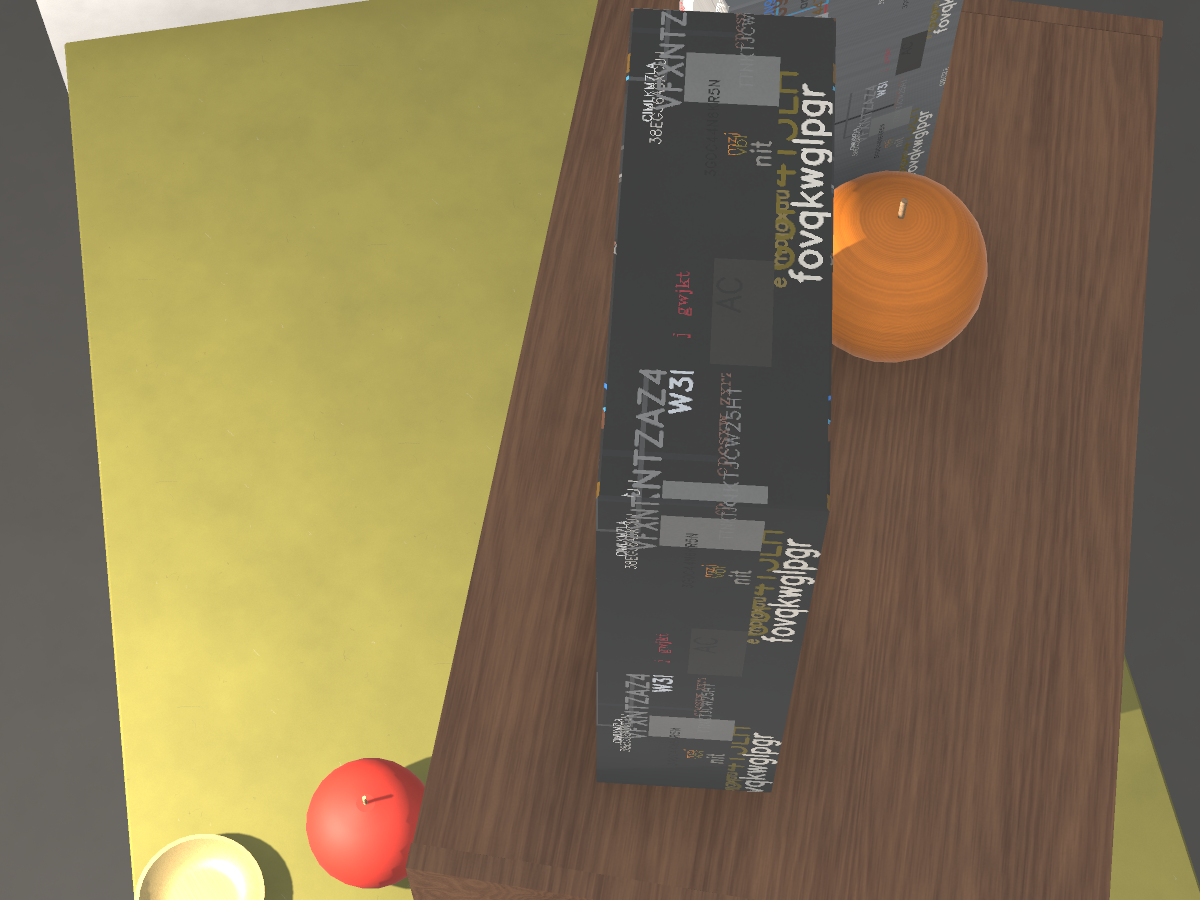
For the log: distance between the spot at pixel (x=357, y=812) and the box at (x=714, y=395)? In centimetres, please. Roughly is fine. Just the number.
83

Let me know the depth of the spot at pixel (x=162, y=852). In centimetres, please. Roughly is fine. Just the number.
142

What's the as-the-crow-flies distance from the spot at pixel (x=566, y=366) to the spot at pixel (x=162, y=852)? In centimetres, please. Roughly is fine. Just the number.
69

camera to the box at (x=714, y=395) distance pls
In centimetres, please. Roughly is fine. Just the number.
60

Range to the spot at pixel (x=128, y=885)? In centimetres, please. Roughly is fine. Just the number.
218

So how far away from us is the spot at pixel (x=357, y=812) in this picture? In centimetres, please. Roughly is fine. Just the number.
137

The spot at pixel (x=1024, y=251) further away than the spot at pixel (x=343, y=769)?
no

